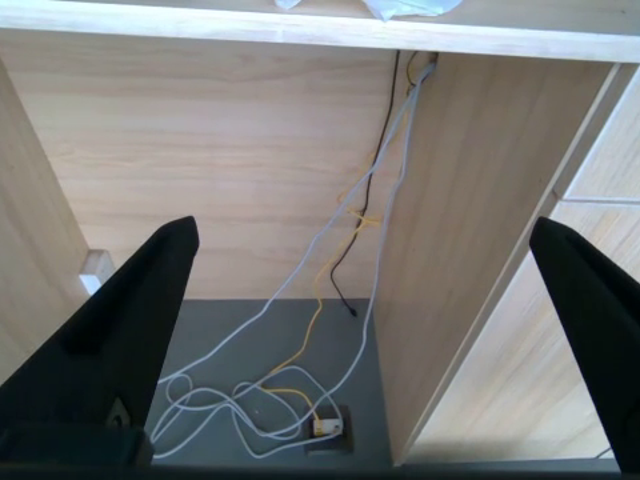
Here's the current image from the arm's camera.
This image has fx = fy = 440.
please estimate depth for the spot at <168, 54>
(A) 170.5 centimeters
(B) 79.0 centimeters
(B)
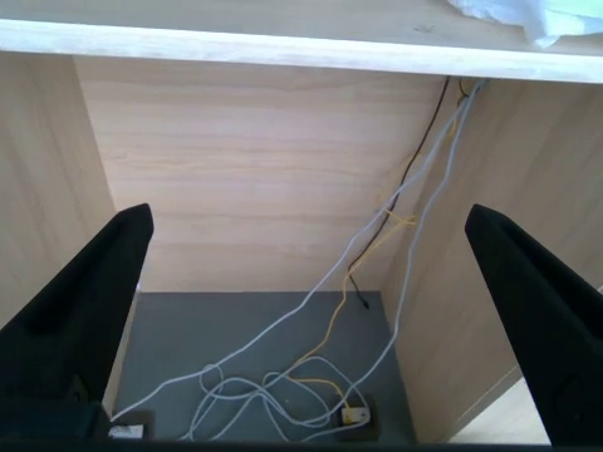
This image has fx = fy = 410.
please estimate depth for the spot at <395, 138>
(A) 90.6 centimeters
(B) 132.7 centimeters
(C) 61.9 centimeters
(A)
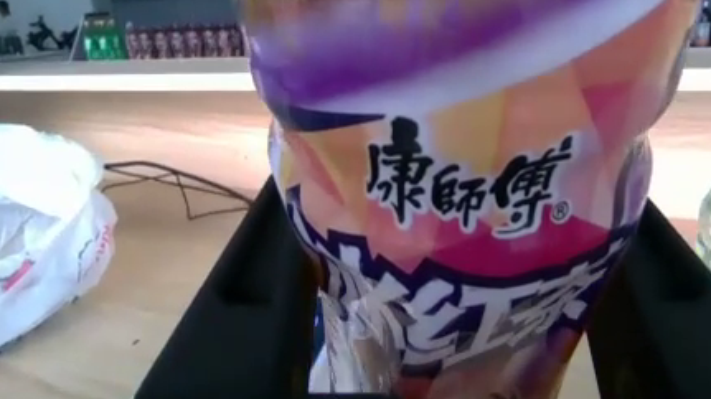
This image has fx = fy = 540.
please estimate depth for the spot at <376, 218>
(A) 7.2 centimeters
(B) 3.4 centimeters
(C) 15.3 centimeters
(A)
